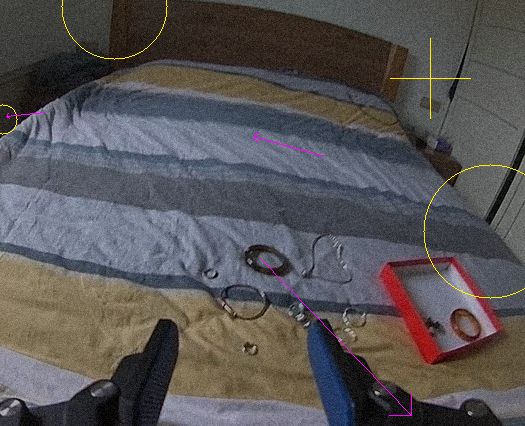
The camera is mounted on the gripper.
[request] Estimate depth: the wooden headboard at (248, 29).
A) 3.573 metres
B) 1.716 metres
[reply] B) 1.716 metres
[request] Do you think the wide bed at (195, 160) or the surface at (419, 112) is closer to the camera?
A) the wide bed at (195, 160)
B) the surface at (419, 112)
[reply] A) the wide bed at (195, 160)
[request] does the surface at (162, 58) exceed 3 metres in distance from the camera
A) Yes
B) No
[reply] B) No
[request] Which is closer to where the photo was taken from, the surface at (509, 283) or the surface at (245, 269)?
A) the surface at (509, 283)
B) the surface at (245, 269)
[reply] B) the surface at (245, 269)
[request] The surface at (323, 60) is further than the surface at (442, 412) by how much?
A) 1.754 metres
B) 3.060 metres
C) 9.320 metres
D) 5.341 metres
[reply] A) 1.754 metres
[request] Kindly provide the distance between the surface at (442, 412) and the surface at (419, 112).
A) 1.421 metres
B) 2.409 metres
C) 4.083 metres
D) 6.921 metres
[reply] B) 2.409 metres
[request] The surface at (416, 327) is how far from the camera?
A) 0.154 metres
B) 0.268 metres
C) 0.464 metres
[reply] C) 0.464 metres
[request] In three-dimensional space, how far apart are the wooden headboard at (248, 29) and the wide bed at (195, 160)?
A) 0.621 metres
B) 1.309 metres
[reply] B) 1.309 metres
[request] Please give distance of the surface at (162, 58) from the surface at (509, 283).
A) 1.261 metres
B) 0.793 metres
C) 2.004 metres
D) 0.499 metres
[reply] C) 2.004 metres
